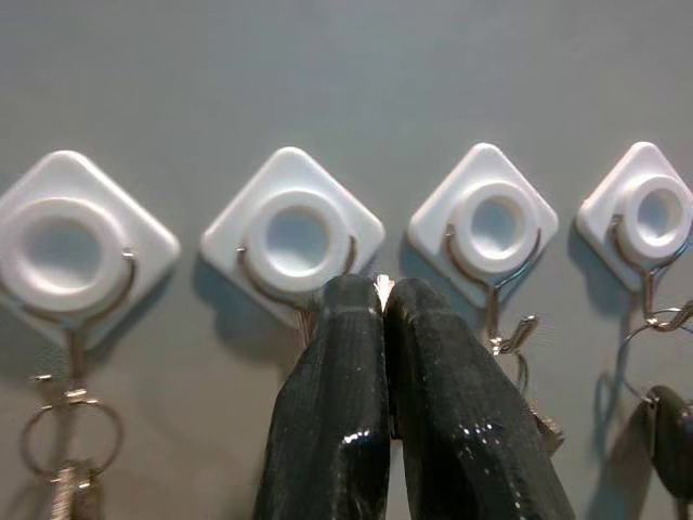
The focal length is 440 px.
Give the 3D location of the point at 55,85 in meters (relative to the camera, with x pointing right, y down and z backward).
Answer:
(-0.073, -0.043, -0.109)

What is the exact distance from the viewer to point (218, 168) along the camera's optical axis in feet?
0.39

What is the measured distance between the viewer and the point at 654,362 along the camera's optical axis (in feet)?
0.53

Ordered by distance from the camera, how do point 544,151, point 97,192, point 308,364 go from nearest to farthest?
1. point 308,364
2. point 97,192
3. point 544,151

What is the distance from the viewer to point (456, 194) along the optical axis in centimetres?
13.4

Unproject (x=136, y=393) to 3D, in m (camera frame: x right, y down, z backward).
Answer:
(-0.057, 0.036, -0.118)

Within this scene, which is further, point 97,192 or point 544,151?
point 544,151

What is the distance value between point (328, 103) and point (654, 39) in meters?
0.12

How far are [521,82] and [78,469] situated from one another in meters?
0.17

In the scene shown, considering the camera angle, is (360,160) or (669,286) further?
(669,286)

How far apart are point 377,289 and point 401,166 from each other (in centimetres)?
4.7

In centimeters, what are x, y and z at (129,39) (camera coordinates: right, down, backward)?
(-5.7, -5.6, -11.2)

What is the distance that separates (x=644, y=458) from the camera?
0.537 ft

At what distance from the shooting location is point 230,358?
0.12m

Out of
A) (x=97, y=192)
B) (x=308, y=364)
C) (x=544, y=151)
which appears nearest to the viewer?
(x=308, y=364)

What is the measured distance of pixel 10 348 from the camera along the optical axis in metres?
0.11

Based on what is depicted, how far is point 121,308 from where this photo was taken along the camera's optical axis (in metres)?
0.11

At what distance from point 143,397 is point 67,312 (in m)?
0.03

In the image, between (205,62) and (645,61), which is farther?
(645,61)

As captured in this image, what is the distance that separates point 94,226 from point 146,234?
0.01 m

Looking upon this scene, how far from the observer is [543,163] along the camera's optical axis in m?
0.14

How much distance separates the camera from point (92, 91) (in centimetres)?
11.1
